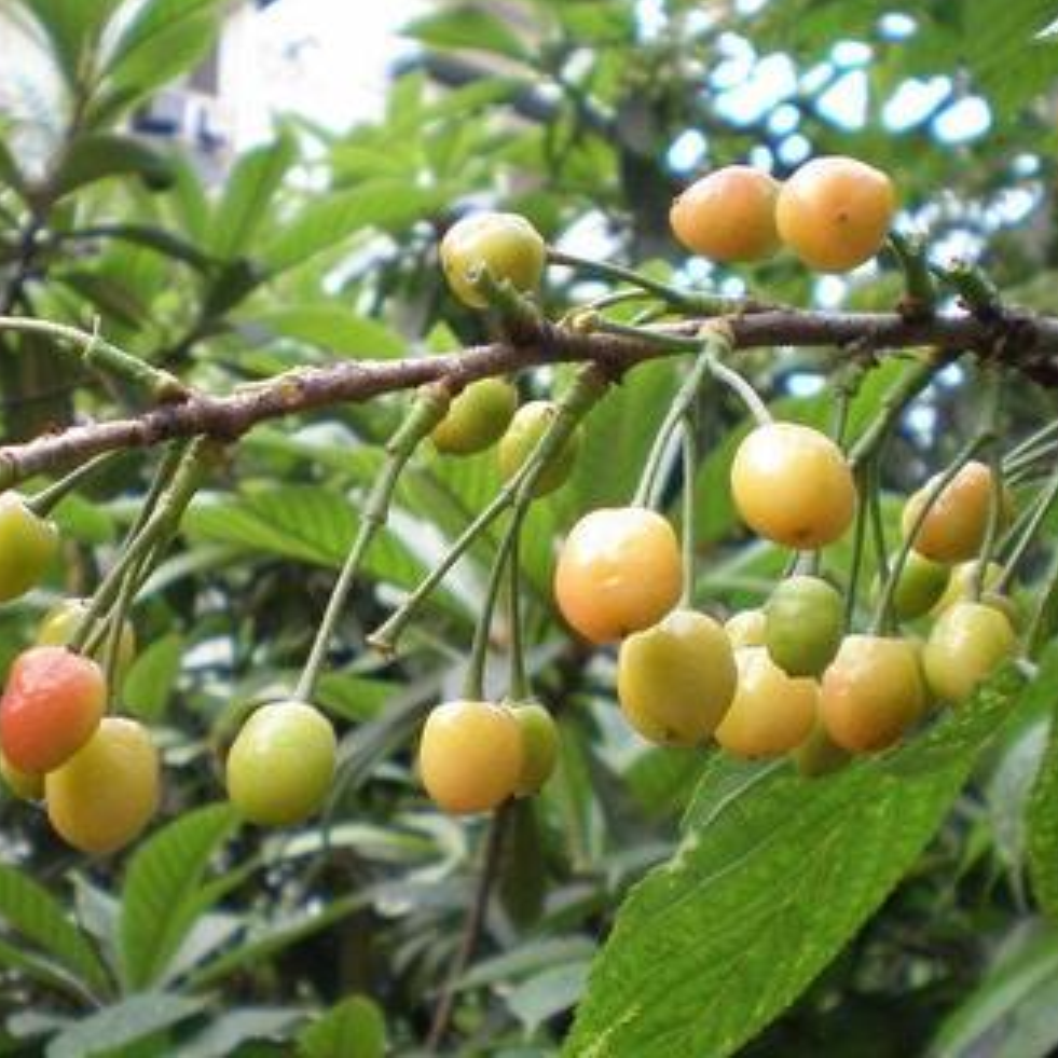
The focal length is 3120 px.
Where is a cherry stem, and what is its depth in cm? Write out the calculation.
Location: (373, 522)
Edges: (296, 697), (435, 386)
Size in pixels = √((435 − 296)² + (697 − 386)²) = 341 px
Physical size ≈ 3.3 cm
Distance = focal length × physical size / size in pixels = 3120 × 3.3 / 341 = 30.2 cm
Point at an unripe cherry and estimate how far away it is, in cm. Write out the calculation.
Location: (619, 574)
Edges: (571, 626), (664, 519)
Size in pixels = √((664 − 571)² + (626 − 519)²) = 142 px
Physical size ≈ 1.3 cm
Distance = focal length × physical size / size in pixels = 3120 × 1.3 / 142 = 28.6 cm
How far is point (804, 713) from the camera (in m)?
0.312
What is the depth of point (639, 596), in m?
0.289
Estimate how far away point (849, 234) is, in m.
0.312
